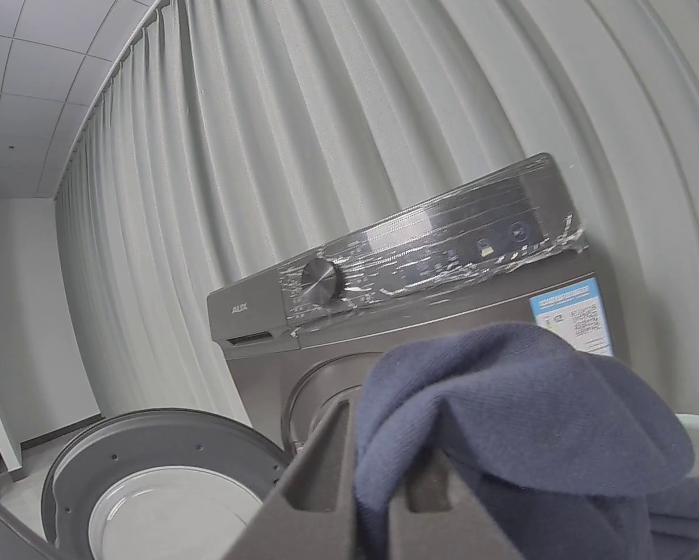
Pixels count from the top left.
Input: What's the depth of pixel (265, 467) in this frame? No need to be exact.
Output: It's 45 cm away.
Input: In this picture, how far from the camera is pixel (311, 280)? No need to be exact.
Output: I'd say 39 cm.
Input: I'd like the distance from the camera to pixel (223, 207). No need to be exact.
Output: Somewhere near 118 cm.
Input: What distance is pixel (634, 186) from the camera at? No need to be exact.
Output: 58 cm or so.
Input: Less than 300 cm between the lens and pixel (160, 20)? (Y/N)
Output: Y
